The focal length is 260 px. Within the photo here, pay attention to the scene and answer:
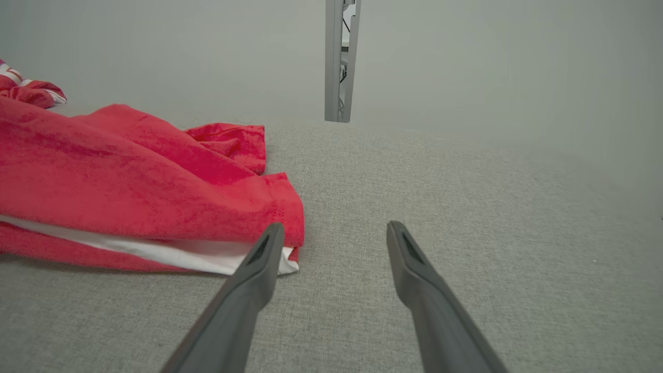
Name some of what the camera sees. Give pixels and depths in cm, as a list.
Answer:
- garment (130, 182): 14.2 cm

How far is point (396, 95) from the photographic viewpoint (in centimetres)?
59.3

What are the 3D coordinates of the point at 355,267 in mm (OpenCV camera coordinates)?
(16, 53, 164)

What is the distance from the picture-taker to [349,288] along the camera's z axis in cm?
15.2

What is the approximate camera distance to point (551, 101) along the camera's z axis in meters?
0.535

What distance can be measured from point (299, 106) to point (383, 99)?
0.671 feet

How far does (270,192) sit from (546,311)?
184mm

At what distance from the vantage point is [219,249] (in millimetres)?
149

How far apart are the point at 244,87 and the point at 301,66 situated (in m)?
0.153

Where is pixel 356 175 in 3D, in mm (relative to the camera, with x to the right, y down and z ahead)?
(25, -8, 246)

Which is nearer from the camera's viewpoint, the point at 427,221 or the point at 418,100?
the point at 427,221

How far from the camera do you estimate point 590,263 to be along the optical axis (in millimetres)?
181

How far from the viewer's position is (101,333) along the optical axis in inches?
4.94

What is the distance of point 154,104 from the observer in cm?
67.8

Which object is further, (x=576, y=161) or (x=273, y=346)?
(x=576, y=161)

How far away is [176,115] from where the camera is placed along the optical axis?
14.20 inches

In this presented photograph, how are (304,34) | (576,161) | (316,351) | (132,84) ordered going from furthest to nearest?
(132,84)
(304,34)
(576,161)
(316,351)

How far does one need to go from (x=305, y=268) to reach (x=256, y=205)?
0.050 metres
